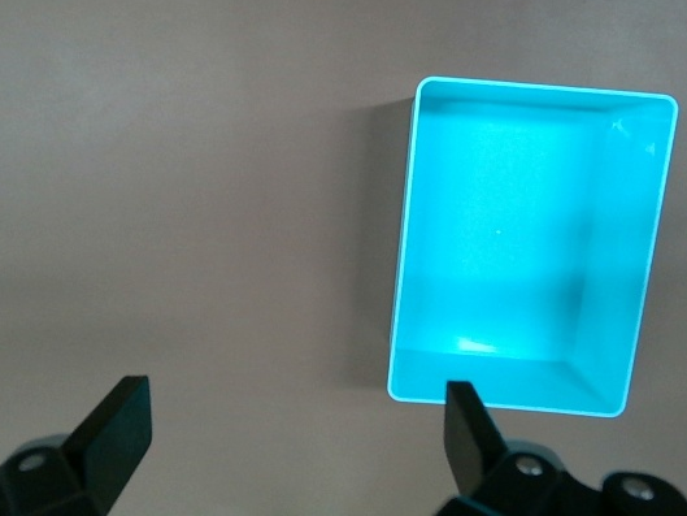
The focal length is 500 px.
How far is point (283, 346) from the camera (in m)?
0.61
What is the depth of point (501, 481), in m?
0.10
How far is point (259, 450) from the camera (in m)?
0.63
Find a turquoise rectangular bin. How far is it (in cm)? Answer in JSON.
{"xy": [535, 190], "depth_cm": 56.8}
